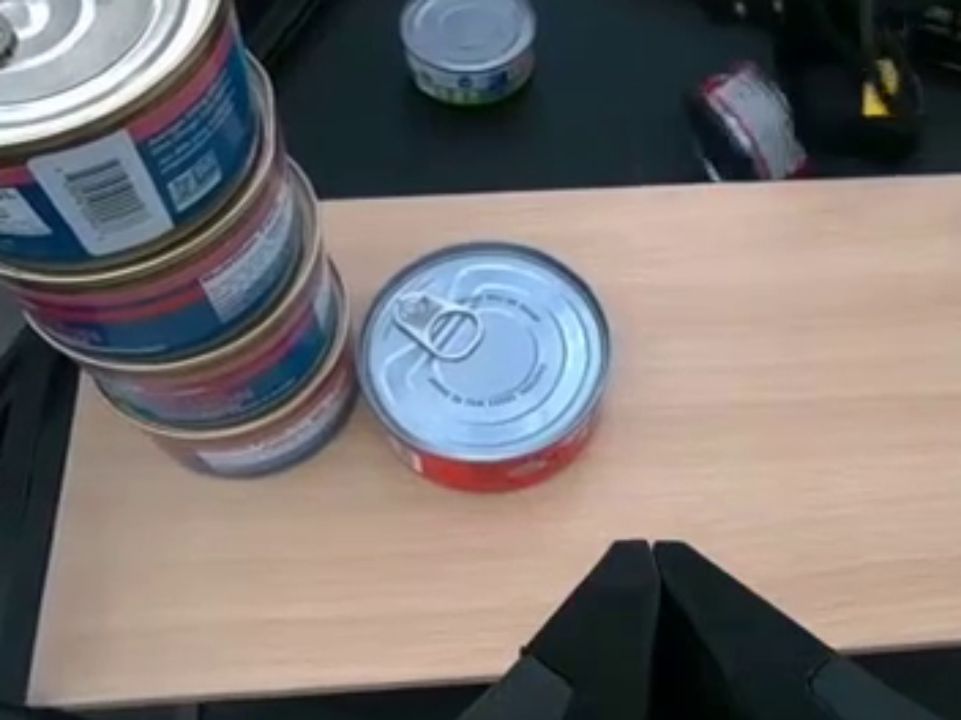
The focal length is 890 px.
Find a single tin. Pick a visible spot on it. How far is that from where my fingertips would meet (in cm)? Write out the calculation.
Where the fingertips would meet: at (643, 593), depth ≈ 11.0 cm
Single tin: at (481, 364), depth ≈ 27.5 cm
Ahead = object depth - fingertip depth = 27.5 - 11.0 = 16.5 cm
Right of the fingertips ≈ -3.5 cm
Down from the fingertips ≈ -4.2 cm
Straight-line distance = √(ahead² + right² + down²) = √(16.5² + (-3.5)² + (-4.2)²) = 17.4 cm
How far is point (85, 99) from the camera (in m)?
0.170
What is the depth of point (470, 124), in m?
0.567
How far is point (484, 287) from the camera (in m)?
0.286
